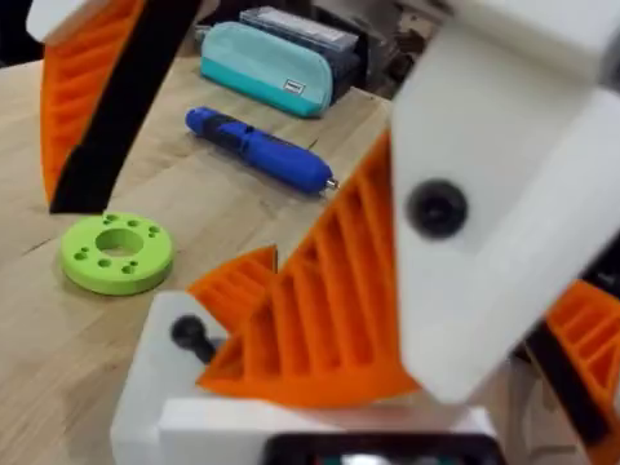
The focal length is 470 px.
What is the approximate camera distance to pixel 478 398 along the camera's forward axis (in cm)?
37.1

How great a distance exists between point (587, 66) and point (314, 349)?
8.4cm

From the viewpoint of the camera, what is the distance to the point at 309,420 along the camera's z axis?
12.2 centimetres

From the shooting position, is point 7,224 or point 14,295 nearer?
point 14,295

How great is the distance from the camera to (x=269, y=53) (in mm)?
731

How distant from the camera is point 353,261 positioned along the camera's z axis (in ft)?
0.39

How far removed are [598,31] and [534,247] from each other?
0.04 m

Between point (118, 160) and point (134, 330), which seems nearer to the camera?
point (118, 160)

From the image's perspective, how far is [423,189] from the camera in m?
0.10

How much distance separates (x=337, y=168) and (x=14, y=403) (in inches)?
18.08

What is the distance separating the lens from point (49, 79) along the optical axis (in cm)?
16.6

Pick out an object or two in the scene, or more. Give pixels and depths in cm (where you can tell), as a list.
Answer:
- teal pouch (266, 65): 73.1 cm
- ring (116, 252)
- screwdriver (257, 140): 55.4 cm

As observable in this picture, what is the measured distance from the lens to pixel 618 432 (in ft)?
0.44

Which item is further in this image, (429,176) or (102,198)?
(102,198)

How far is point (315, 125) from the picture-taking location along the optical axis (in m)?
0.72

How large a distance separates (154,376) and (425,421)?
0.222 feet

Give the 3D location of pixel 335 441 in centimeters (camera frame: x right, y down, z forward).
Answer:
(0.5, 4.0, 9.0)

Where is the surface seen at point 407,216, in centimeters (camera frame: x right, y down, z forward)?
(2.1, -0.3, 10.2)
